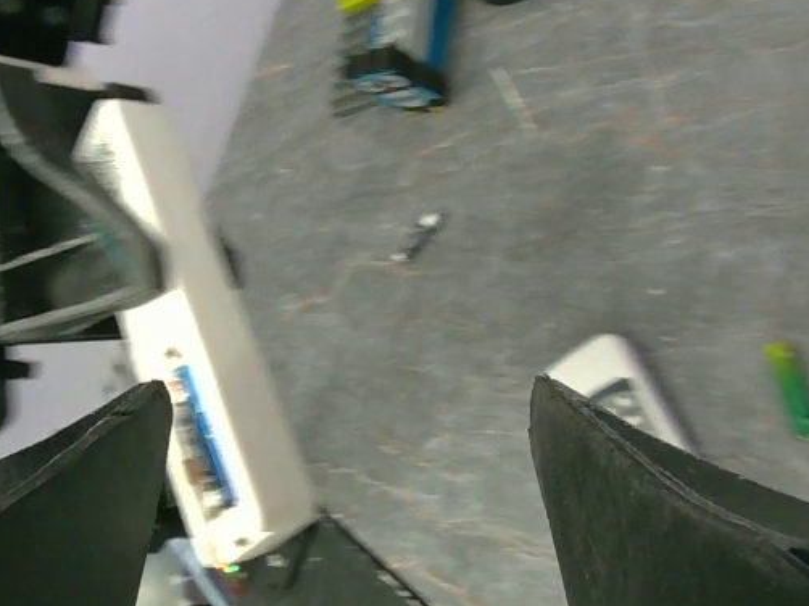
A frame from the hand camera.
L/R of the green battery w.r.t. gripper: Right.
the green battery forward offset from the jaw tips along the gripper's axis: 9 cm.
